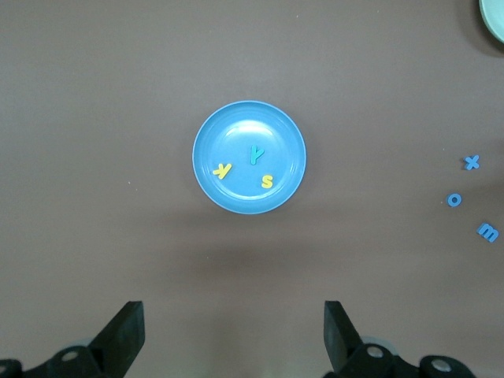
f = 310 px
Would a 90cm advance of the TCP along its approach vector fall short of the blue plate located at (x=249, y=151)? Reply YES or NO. NO
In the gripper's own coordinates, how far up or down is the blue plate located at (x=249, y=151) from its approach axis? 10.1cm up
